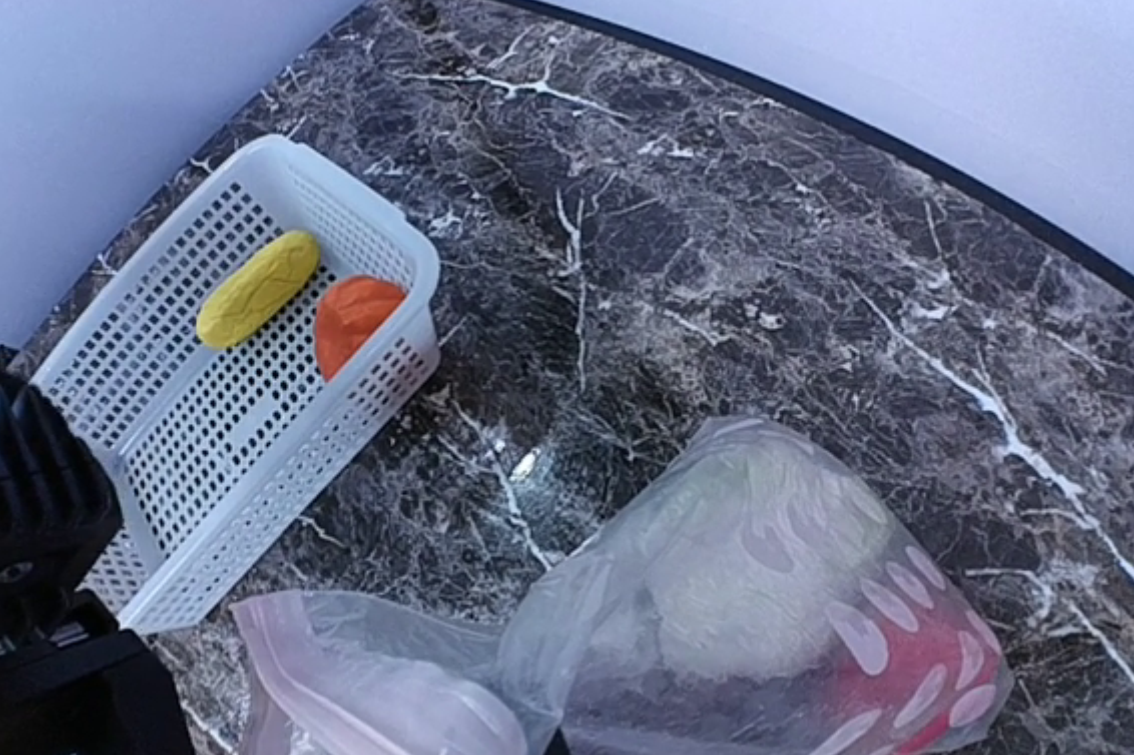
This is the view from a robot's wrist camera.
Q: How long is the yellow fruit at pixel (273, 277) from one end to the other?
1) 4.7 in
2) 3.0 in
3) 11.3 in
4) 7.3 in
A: 1
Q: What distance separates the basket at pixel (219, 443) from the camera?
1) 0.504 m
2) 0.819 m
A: 1
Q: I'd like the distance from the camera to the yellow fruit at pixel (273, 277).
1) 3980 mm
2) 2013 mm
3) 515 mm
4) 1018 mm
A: 3
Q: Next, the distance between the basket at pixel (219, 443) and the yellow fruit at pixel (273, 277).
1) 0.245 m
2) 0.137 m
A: 2
